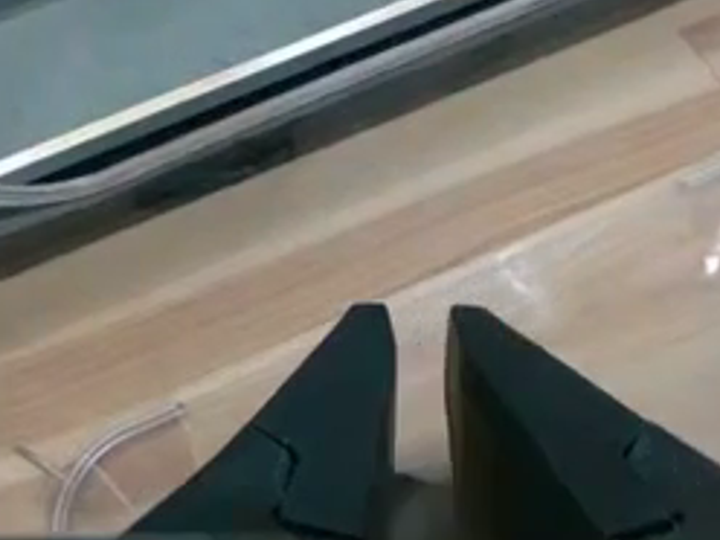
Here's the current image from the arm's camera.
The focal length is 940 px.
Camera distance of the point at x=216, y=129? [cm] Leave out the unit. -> 27.0
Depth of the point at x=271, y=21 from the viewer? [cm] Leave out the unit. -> 142.0
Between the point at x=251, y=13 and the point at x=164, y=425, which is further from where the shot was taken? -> point at x=251, y=13
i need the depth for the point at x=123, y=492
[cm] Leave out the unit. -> 23.7
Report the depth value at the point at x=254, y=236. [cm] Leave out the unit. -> 26.6
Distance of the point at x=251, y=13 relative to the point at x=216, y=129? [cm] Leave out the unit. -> 122.7
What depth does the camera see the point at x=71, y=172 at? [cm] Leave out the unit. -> 27.0
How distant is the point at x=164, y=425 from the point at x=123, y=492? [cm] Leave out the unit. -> 1.9
